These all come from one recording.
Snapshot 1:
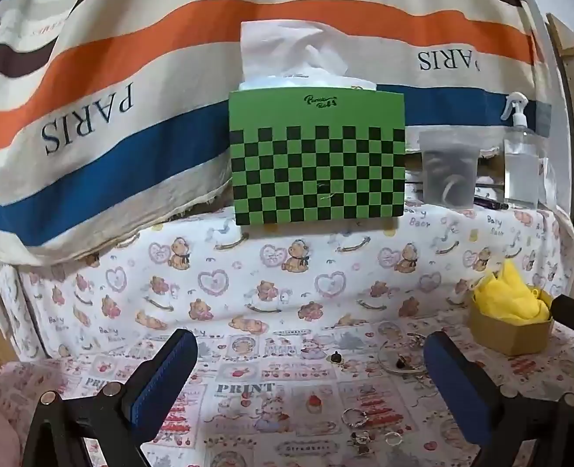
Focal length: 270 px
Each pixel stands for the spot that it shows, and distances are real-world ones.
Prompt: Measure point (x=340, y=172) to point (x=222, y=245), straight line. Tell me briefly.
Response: ~5.7 inches

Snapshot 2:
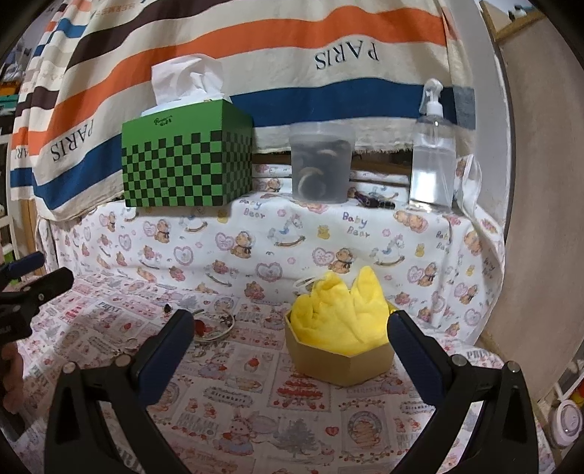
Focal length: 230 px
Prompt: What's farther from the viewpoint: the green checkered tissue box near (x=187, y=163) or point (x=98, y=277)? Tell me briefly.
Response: Probably point (x=98, y=277).

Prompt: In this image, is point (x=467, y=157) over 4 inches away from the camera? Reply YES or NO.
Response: YES

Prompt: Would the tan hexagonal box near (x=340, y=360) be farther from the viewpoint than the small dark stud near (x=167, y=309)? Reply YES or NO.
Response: NO

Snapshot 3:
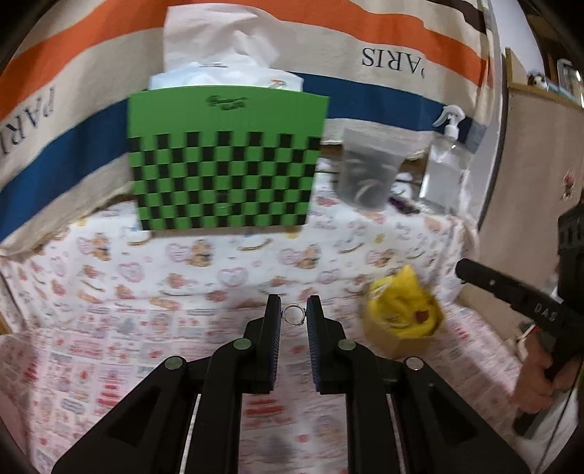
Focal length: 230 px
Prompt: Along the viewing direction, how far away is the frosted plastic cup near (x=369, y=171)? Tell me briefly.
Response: The frosted plastic cup near (x=369, y=171) sits about 10.6 inches away.

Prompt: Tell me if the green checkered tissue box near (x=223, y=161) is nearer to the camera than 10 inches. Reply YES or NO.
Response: YES

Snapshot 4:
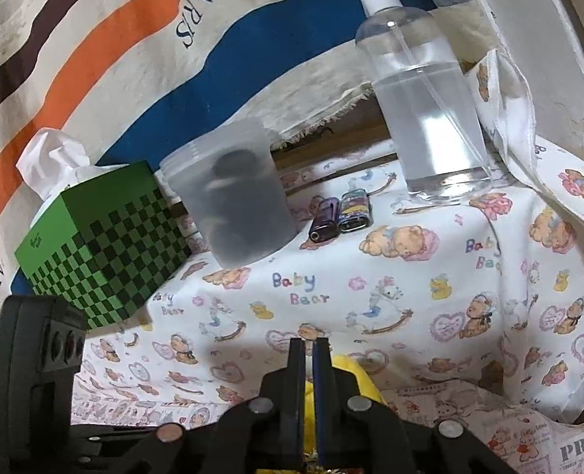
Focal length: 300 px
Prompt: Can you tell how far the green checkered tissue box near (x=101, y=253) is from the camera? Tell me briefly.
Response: 8.9 inches.

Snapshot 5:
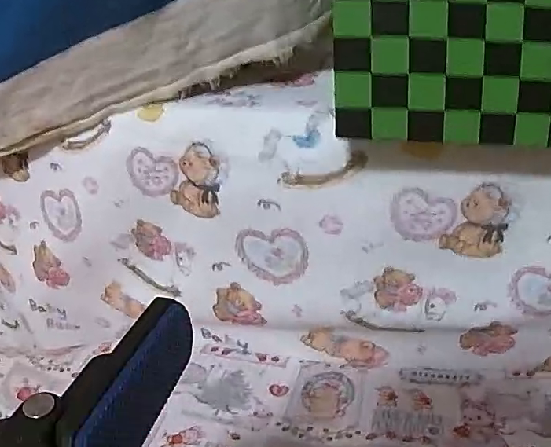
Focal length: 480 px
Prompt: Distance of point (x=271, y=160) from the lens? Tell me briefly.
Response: Estimated at 8.4 inches.

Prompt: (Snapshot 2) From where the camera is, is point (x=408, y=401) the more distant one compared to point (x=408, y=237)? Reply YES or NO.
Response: NO

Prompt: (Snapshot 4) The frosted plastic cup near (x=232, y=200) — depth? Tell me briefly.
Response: Approximately 8.5 inches.

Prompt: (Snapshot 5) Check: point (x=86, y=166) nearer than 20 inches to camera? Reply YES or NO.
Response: YES

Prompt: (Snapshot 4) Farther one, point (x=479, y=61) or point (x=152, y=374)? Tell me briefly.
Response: That's point (x=152, y=374).

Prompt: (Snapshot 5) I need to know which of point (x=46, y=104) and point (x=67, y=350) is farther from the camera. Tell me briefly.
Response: The more distant is point (x=67, y=350).

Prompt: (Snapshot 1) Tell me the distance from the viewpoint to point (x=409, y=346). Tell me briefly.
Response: 10.1 inches or so.

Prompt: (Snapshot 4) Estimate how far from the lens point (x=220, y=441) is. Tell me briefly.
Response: About 2.3 inches.

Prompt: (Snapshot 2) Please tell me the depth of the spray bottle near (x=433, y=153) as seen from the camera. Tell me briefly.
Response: 10.8 inches or so.

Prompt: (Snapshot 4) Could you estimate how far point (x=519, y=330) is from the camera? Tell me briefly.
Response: Close to 5.8 inches.

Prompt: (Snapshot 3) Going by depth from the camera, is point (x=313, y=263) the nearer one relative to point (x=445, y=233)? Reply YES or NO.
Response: YES

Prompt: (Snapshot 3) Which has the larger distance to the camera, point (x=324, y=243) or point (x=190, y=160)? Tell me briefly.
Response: Probably point (x=324, y=243).

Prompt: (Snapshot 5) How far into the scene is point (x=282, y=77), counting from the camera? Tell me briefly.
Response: 10.0 inches from the camera.

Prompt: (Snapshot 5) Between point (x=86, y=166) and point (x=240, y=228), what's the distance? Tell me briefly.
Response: Just about 3.7 inches.

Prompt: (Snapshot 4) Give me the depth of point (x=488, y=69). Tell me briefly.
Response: Its depth is about 5.7 inches.

